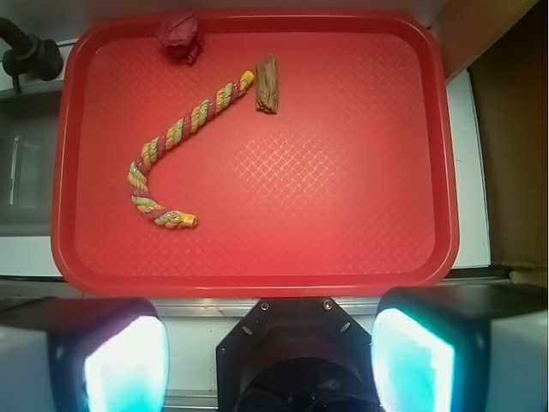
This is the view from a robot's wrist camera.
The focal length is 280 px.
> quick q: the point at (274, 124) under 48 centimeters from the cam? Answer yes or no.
yes
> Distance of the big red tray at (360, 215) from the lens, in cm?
That's 28.6 centimeters.
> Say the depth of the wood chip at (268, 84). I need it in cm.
The wood chip at (268, 84) sits about 28.7 centimeters away.
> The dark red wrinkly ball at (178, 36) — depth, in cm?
Roughly 27.7 centimeters from the viewpoint.
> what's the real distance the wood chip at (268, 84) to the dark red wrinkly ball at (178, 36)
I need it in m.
Best guess: 0.102 meters.
